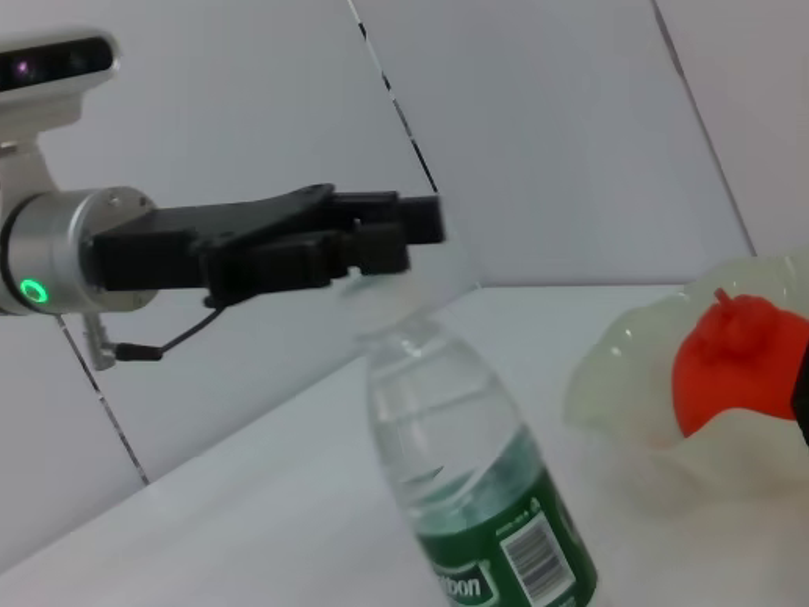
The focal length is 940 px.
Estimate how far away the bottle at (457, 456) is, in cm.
36.6
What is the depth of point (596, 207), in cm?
81.0
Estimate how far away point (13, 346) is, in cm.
85.6
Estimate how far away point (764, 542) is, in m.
0.412
